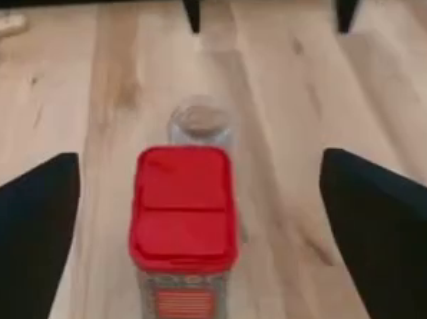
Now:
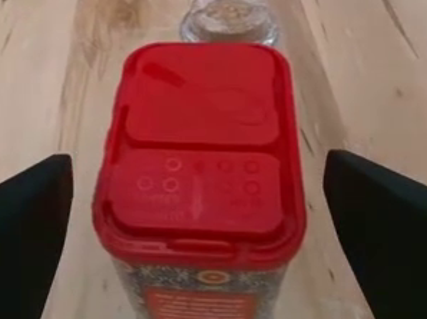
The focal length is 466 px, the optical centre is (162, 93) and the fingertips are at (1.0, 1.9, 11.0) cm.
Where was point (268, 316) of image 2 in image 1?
[224, 309]
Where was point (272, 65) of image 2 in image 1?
[222, 162]
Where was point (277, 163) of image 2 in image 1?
[224, 217]
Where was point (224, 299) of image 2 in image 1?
[199, 293]
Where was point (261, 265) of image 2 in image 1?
[216, 272]
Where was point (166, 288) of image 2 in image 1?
[167, 288]
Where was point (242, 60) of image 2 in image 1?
[205, 159]
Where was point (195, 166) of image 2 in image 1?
[181, 220]
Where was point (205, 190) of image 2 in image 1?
[186, 233]
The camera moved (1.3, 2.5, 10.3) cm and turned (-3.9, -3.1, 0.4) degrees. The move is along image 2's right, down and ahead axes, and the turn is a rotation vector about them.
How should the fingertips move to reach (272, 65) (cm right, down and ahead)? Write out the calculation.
Match in image 1: (222, 162)
Lens distortion: small
Corrected for the turn = (222, 162) rotated by (3.9, 3.1, -0.4) degrees = (248, 130)
Parallax in y = 130 - 65 = 65 px
Pixels from centre = 130 - 93 = 37 px
Depth = (focal length * move down - pixels from centre * move ahead) / parallax = (466 * 2.5 - 37 * 10.3) / 65 = (1165 - 381.1) / 65 = 783.9 / 65 = 12.1 cm
Right of the camera = (x - centre x) * depth / focal length = (272 - 162) * 12.1 / 466 = 2.9 cm
Down from the camera = (y - centre y) * depth / focal length = (65 - 93) * 12.1 / 466 = -0.7 cm
Offset = (right, down, depth) - fingertips = (2.9, -0.7, 12.1) - (1.0, 1.9, 11.0) = (1.9, -2.6, 1.1) cm
Between the fingers? no
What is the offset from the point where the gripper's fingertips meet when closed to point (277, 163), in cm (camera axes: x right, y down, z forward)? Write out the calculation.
Match in image 1: (224, 217)
Lens distortion: small, but the point shifts too little to triangulate reliably
Depth by eye ~ 10.6 cm
Right of the camera = (x - centre x) * depth / focal length = (277 - 162) * 10.6 / 466 = 2.6 cm
Down from the camera = (y - centre y) * depth / focal length = (163 - 93) * 10.6 / 466 = 1.6 cm
Offset = (right, down, depth) - fingertips = (2.6, 1.6, 10.6) - (1.0, 1.9, 11.0) = (1.6, -0.3, -0.4) cm
Between the fingers? yes
